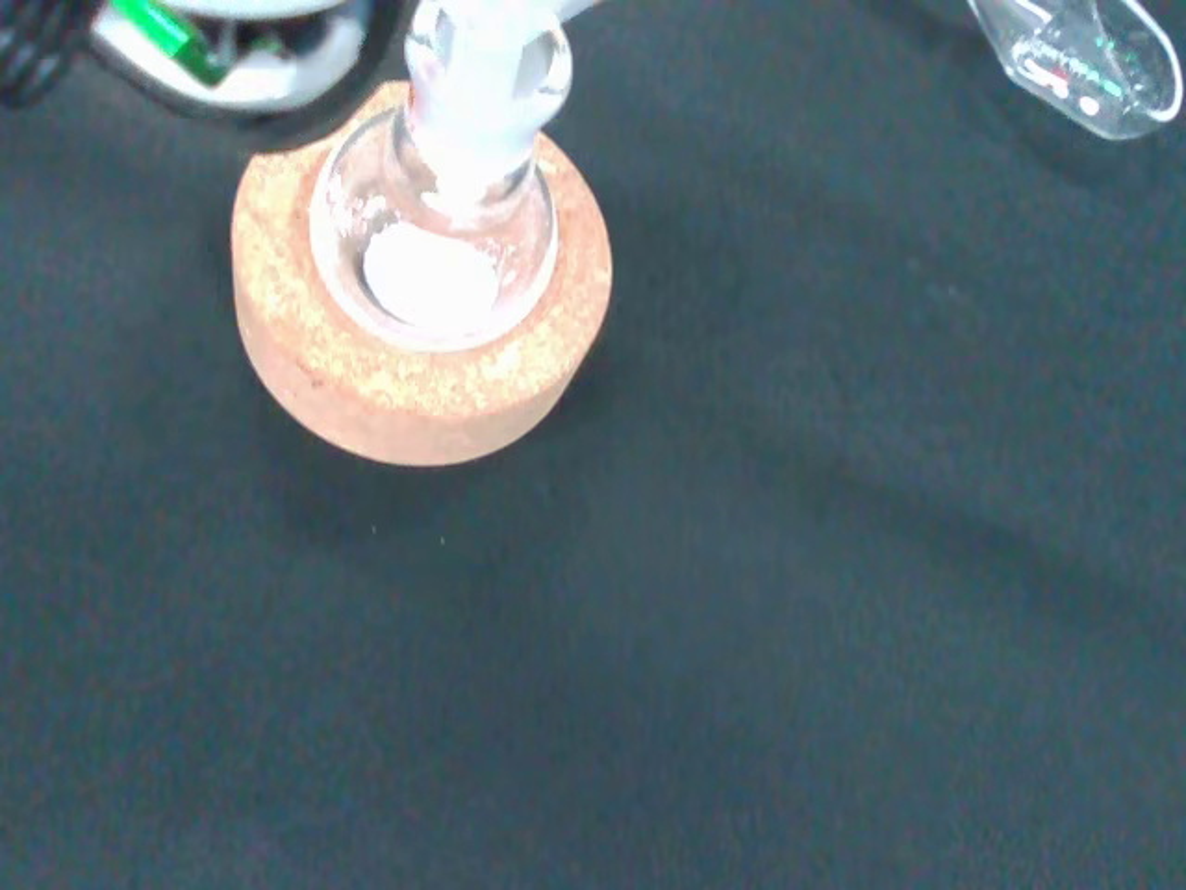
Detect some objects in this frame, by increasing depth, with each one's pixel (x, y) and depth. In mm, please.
- clear glass flask: [434, 227], 217 mm
- cork ring stand: [369, 395], 223 mm

